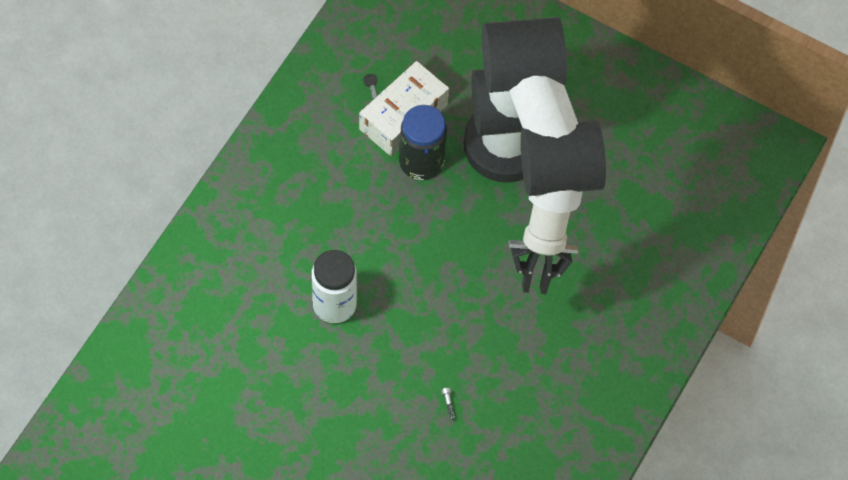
Prompt: What's the range from the camera to the box at pixel (398,102)?
(A) 25 feet
(B) 12 feet
(C) 6 feet
Response: (B)

Prompt: How far does the camera sit from the spot at (424,142)?
(A) 12 feet
(B) 20 feet
(C) 35 feet
Response: (A)

Prompt: distance from the spot at (424,142) to the spot at (565,136)? In feet, please. A rough figure will do.
Response: 1 foot

